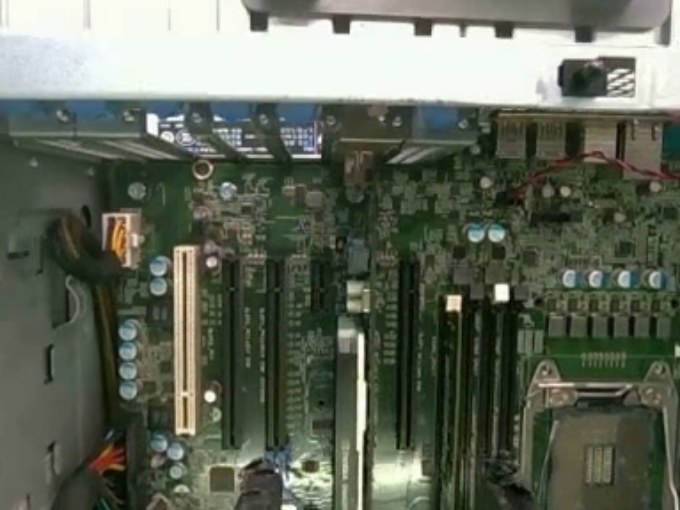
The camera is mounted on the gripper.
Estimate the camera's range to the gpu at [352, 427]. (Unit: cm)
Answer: 26.2 cm
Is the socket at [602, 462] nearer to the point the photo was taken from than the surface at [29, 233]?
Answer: no
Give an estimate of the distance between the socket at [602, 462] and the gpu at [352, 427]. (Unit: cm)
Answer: 14.7 cm
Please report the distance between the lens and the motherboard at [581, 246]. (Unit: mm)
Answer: 329 mm
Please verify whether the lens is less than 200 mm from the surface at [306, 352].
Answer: no
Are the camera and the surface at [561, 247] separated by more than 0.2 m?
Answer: yes
